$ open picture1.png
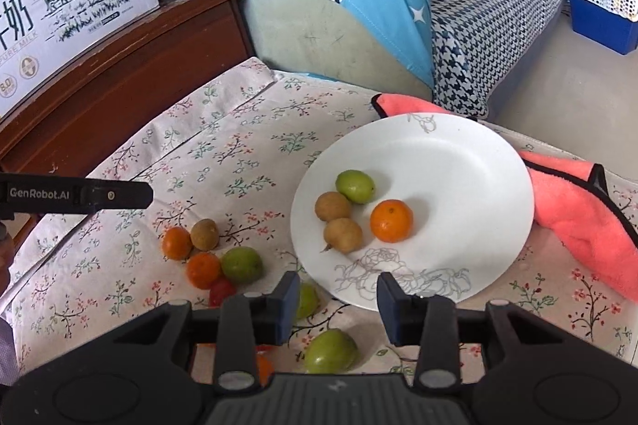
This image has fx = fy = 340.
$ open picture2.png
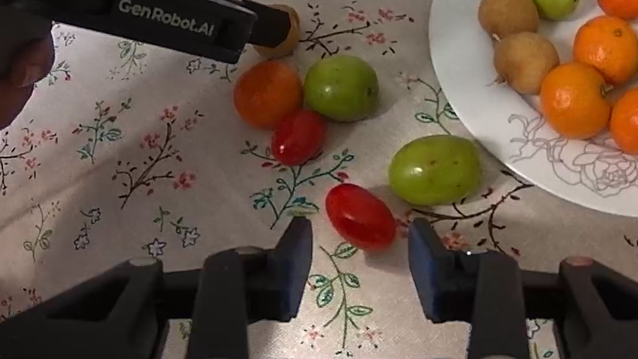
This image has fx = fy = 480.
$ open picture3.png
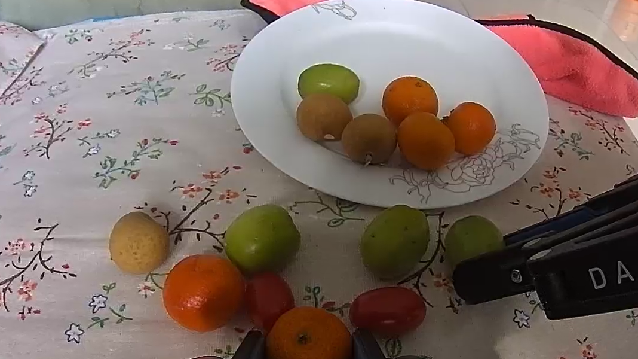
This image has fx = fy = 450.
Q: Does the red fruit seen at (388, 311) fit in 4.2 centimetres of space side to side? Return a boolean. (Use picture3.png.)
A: True
